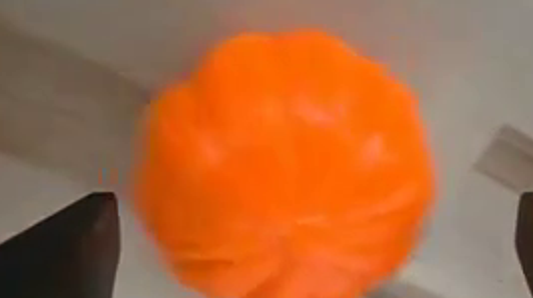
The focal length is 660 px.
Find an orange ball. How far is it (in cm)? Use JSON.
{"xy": [285, 175], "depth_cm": 9.7}
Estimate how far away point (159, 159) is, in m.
0.103
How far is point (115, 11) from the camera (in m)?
0.123
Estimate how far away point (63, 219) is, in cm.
9.3
